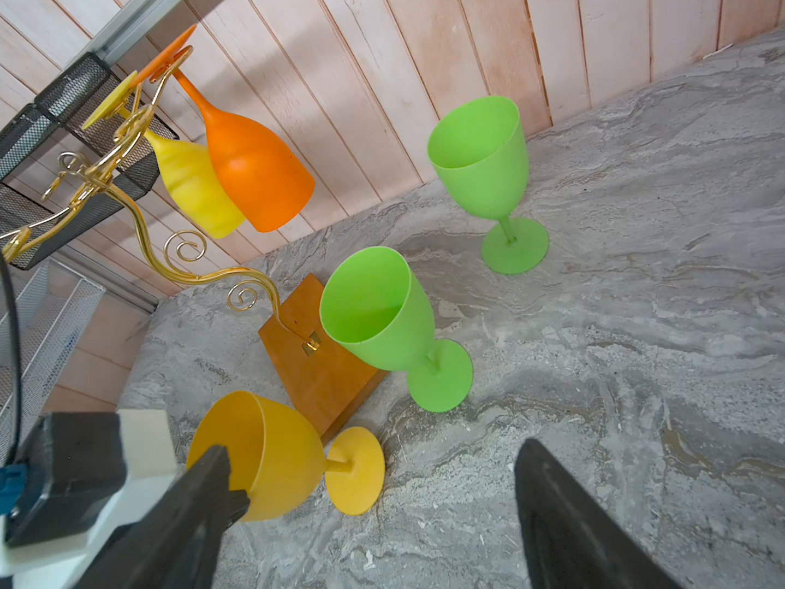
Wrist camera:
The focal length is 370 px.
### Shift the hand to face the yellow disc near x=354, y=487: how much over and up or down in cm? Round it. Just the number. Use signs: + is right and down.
(-2, +28)

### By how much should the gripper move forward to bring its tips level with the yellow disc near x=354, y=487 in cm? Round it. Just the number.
18

